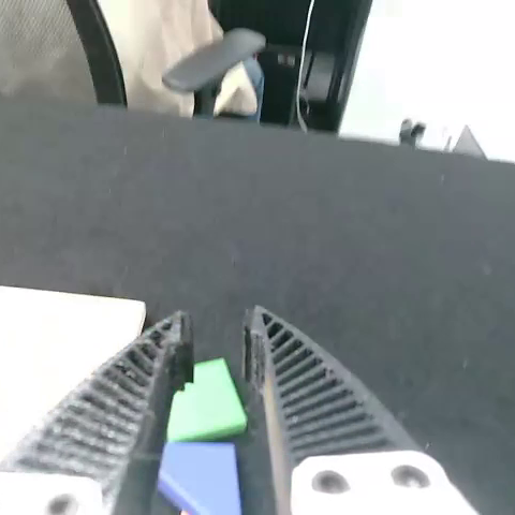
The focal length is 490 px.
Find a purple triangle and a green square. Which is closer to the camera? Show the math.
Purple triangle: at (201, 477), depth: about 19.0 cm
Green square: at (206, 402), depth: about 21.7 cm
Comparison: 19.0 < 21.7
Closer: purple triangle
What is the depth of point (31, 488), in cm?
7.4
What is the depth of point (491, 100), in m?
1.022
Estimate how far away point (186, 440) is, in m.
0.206
